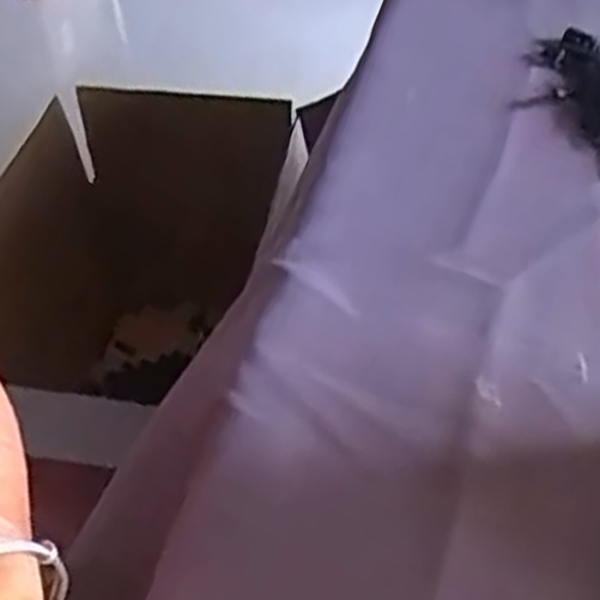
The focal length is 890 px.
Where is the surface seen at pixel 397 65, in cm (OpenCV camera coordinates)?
(8.6, -20.7, 78.7)

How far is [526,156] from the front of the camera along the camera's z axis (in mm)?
479

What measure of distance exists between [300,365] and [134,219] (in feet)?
2.283

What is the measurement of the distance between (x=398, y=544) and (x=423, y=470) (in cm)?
2.9

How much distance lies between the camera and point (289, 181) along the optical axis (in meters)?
0.885

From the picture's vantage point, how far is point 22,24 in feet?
5.239

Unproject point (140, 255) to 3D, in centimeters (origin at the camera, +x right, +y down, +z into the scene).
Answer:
(-18.4, -5.1, 103.0)

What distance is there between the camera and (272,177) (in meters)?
0.901

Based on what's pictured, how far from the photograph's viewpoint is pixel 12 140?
5.516 feet

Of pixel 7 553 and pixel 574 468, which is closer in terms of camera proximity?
pixel 7 553

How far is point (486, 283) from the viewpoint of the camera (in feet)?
1.215

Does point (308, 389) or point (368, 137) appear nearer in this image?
point (308, 389)

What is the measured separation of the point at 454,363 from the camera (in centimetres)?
34.7

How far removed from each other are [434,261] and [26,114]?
1402 mm

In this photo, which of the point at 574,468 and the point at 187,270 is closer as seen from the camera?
the point at 574,468

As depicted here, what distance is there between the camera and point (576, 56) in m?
0.488

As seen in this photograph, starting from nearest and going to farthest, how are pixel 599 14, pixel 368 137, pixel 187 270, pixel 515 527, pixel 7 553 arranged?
pixel 7 553, pixel 515 527, pixel 599 14, pixel 368 137, pixel 187 270

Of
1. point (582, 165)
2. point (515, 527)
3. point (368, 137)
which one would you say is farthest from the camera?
point (368, 137)

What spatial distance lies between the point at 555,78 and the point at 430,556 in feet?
0.934

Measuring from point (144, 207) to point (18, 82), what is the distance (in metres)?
0.767

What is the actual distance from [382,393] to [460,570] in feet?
0.242

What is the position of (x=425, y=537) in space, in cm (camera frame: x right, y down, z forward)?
(4.2, 8.0, 30.3)

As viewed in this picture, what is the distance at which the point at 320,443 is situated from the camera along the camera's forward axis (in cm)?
32.8
